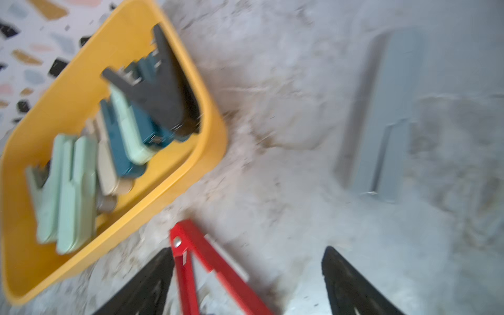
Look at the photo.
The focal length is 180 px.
Is the yellow storage box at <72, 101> located on the left relative to the gripper in this image? (yes/no)
yes
How far to go forward till I'm level with the yellow storage box in centimeters?
It's 23.2 cm.
quick one: wrist camera frame, up or down for the fingers to point at the yellow storage box
Nudge it up.
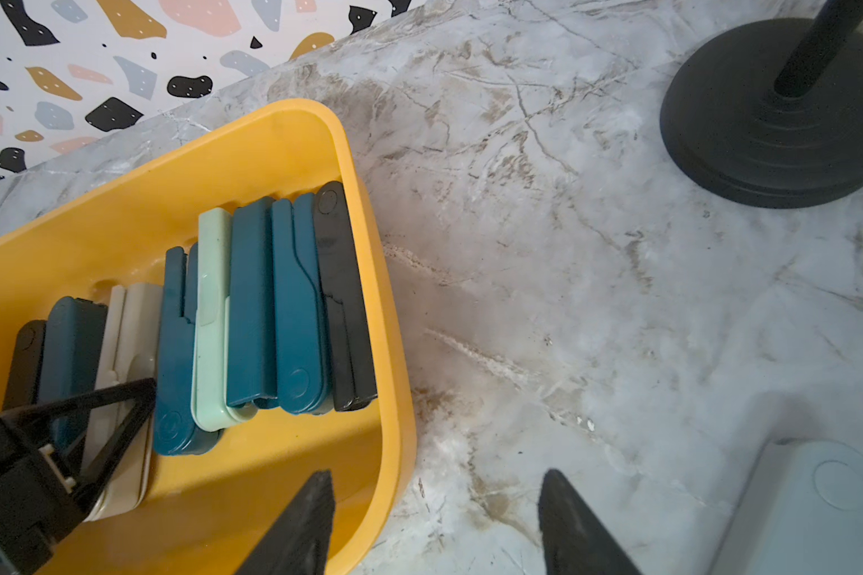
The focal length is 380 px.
Is the shallow yellow plastic storage box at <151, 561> located on the left relative to the gripper in this image? (yes/no)
yes
How far to go forward till I'm level with the shallow yellow plastic storage box in centimeters?
It's 7.5 cm.
quick one: wrist camera frame, up or down for the fingers to point at the shallow yellow plastic storage box
Nudge it down.
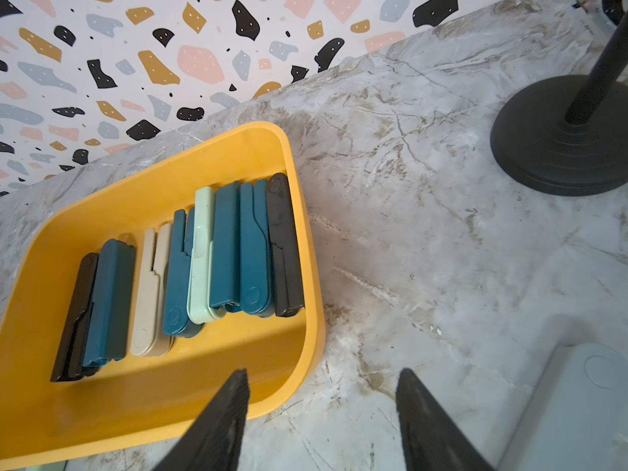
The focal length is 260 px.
Is the shallow yellow plastic storage box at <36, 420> located on the left relative to the gripper in this image? (yes/no)
yes
How far to go forward till I'm level with the shallow yellow plastic storage box in centimeters?
It's 10.0 cm.
quick one: wrist camera frame, up or down for the fingers to point at the shallow yellow plastic storage box
Nudge it down.
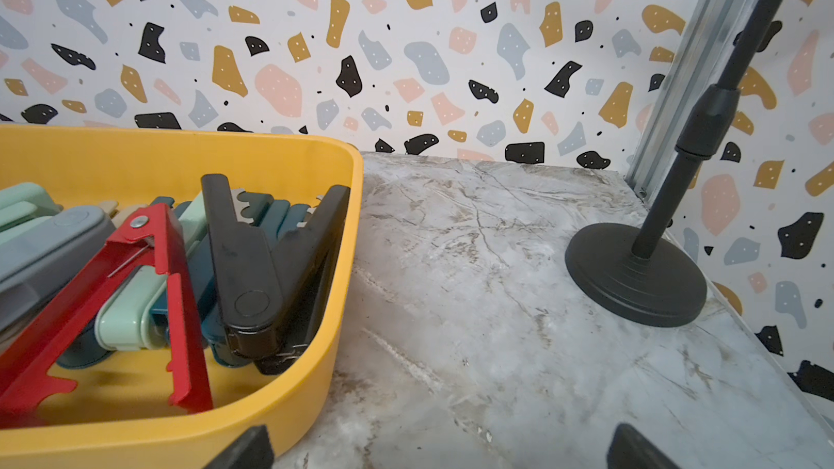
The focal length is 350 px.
Is the black stand at <632, 271> located on the left relative to the gripper in this image? (yes/no)
no
How far to go forward till I'm level with the black stand at <632, 271> in centimeters?
It's 19.0 cm.
